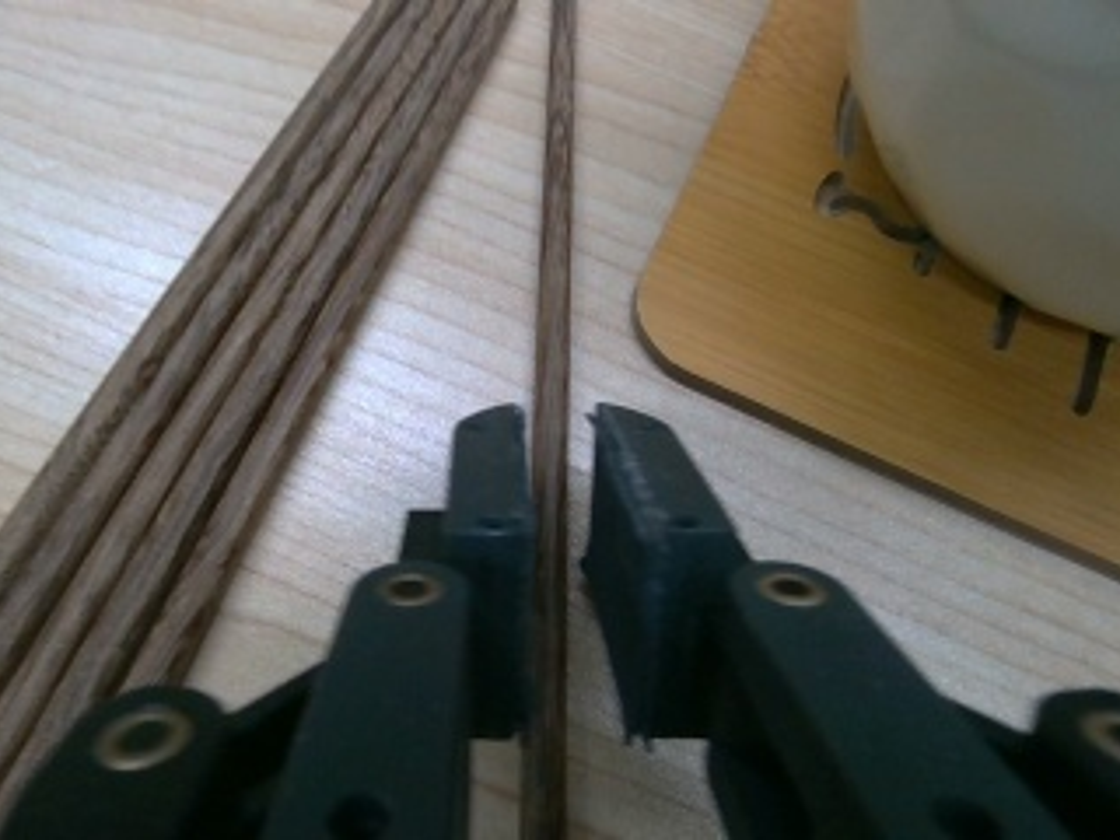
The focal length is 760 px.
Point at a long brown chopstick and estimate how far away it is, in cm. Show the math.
Position in the image: (190, 414)
Opposite edges: (104, 385), (261, 497)
Size in the image = sqrt((261 - 104)^2 + (497 - 385)^2) = 193 px
True size: about 3.1 cm
Distance = focal length * true size / size in the image = 760 * 3.1 / 193 = 12.2 cm
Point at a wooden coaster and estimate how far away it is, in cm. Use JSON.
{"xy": [789, 309], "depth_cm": 12.6}
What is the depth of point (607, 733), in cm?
10.0
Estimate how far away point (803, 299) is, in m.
0.127
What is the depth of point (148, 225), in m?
0.132
